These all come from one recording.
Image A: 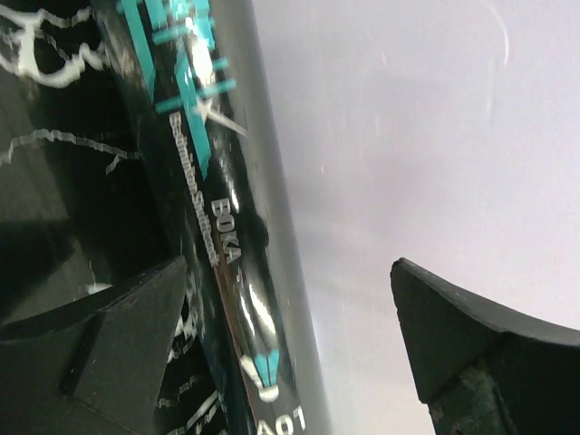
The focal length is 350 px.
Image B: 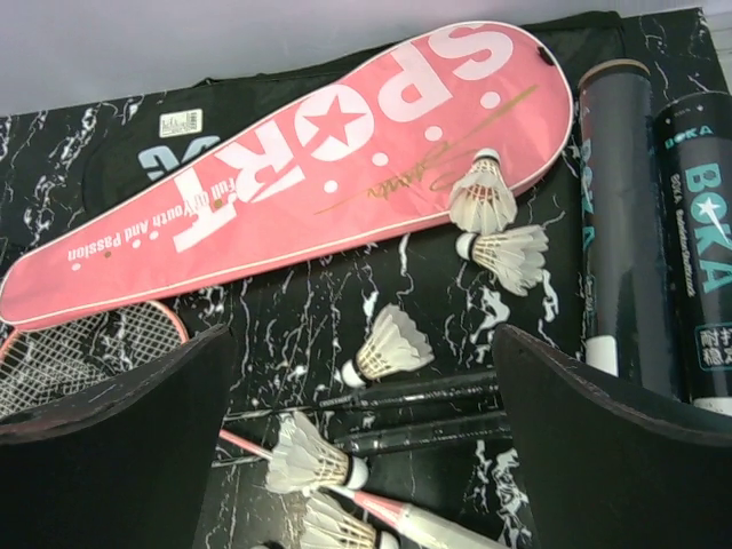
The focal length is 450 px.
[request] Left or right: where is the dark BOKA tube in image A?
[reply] left
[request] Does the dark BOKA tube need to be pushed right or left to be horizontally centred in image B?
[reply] left
